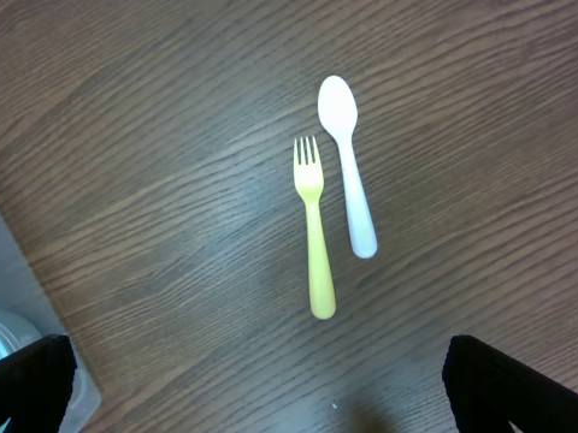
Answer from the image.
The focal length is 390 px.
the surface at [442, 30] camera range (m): 0.354
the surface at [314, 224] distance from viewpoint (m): 0.350
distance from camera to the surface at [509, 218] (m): 0.357
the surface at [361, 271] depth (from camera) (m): 0.357
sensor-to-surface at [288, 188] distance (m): 0.356
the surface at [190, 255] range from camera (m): 0.356
